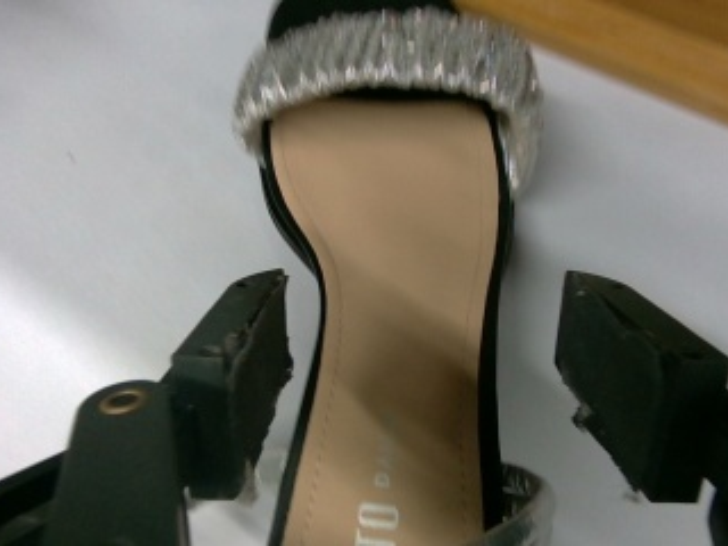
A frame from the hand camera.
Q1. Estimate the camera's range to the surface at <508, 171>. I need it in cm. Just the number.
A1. 15.7

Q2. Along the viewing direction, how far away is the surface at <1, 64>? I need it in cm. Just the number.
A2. 22.3

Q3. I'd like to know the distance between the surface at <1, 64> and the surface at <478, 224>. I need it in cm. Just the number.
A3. 22.3

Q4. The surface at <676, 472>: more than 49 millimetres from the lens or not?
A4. yes

